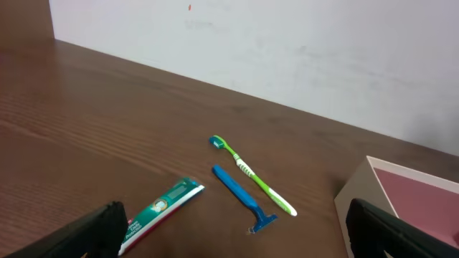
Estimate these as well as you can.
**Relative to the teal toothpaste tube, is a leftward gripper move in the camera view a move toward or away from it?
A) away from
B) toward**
B

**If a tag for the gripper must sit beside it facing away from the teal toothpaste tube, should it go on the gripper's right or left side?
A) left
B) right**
B

